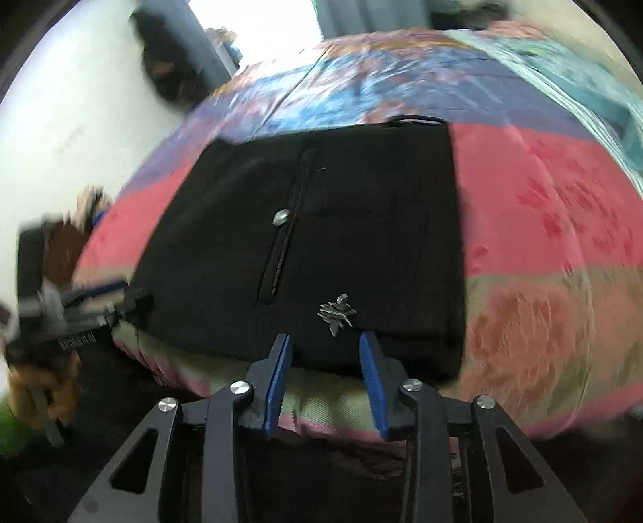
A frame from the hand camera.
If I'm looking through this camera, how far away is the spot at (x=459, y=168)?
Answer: Roughly 0.194 meters
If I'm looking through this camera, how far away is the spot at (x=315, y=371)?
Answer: Roughly 0.148 meters
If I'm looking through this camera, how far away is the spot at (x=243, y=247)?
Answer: Roughly 0.182 meters
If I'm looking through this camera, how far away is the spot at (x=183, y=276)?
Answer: Roughly 0.188 meters
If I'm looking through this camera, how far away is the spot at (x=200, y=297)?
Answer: Roughly 0.175 meters
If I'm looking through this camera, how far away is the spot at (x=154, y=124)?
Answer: Roughly 1.511 meters
